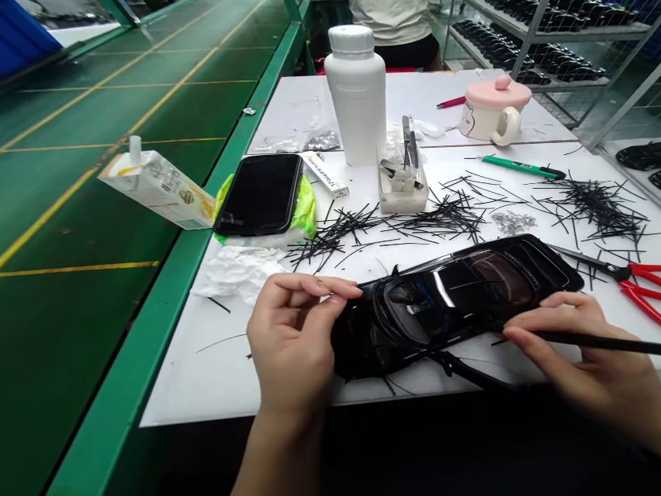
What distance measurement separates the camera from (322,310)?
16.7 centimetres

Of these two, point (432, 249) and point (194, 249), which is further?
point (194, 249)

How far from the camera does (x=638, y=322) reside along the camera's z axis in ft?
0.554

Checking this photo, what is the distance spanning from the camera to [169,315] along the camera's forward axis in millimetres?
315

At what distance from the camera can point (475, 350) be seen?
7.82 inches

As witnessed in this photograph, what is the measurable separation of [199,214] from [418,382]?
0.347 m

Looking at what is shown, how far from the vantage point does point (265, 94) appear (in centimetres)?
64.5

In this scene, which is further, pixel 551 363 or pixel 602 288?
pixel 602 288

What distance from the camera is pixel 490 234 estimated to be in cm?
26.5

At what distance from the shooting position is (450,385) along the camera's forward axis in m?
0.189

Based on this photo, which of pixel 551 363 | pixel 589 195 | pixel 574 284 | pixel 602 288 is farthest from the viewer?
pixel 589 195

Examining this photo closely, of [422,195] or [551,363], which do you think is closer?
[551,363]

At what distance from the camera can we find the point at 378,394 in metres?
0.201

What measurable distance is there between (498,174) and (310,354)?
15.20 inches

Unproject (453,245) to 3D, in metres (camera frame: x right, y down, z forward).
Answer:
(0.144, -0.005, 0.268)

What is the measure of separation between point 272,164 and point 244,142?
0.193 m

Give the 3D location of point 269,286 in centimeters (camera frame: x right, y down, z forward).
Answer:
(-3.7, 3.4, 18.0)

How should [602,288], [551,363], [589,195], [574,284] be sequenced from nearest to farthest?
[551,363] → [574,284] → [602,288] → [589,195]

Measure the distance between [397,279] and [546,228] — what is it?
0.724 ft

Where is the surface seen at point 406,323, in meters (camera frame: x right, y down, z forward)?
(0.062, 0.082, 0.195)

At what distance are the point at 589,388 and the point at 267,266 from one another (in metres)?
0.269

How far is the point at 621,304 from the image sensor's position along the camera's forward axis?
0.182 m

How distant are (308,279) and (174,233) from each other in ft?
0.975
